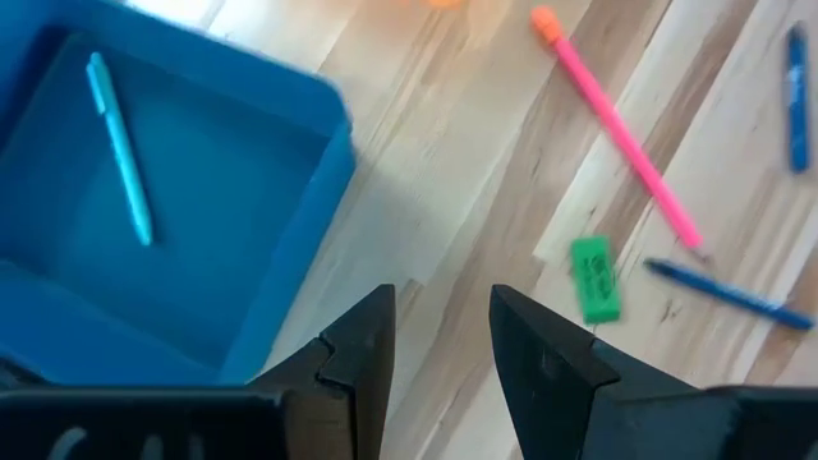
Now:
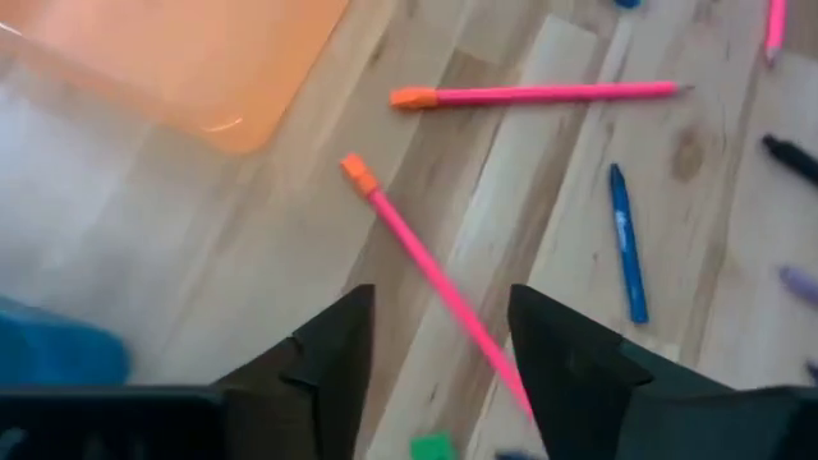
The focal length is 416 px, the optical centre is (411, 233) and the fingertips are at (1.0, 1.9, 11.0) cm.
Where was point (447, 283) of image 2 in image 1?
[617, 119]
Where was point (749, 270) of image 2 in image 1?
out of view
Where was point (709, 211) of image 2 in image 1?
out of view
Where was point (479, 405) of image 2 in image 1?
[634, 221]
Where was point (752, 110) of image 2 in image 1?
out of view
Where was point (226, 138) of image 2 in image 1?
out of view
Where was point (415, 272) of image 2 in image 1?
[586, 111]
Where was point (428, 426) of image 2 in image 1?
[588, 232]
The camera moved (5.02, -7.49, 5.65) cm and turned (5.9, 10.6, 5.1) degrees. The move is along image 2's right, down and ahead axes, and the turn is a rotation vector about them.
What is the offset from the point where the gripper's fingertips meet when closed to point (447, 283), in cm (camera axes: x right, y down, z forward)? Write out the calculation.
In image 1: (617, 119)
Lens distortion: small
Without the rotation = (617, 119) rotated by (-5.9, -10.6, -5.1) degrees = (517, 157)
Disparity in y = 157 − 283 = -126 px
Pixels from centre = 157 − 233 = -76 px
Depth = (focal length × move down − pixels from centre × move ahead) / disparity = (416 × (-7.49) − (-76) × 5.65) / (-126) = (-3115.84 − (-429.4)) / (-126) = -2686.44 / (-126) = 21.3 cm
Right of the camera = (x − centre x) × depth / focal length = (447 − 411) × 21.3 / 416 = 1.8 cm
Down from the camera = (y − centre y) × depth / focal length = (283 − 233) × 21.3 / 416 = 2.6 cm
Offset = (right, down, depth) − fingertips = (1.8, 2.6, 21.3) − (1.0, 1.9, 11.0) = (0.8, 0.7, 10.3) cm
Would the fingertips close on that exact spot? no
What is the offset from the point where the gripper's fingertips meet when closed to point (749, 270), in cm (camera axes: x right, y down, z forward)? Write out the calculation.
In image 1: out of view, so can't triangulate
Estimated depth ≈ 22.6 cm
Right of the camera ≈ 18.6 cm
Down from the camera ≈ 2.0 cm
Offset = (right, down, depth) − fingertips = (18.6, 2.0, 22.6) − (1.0, 1.9, 11.0) = (17.6, 0.1, 11.6) cm
Would the fingertips close on that exact spot? no
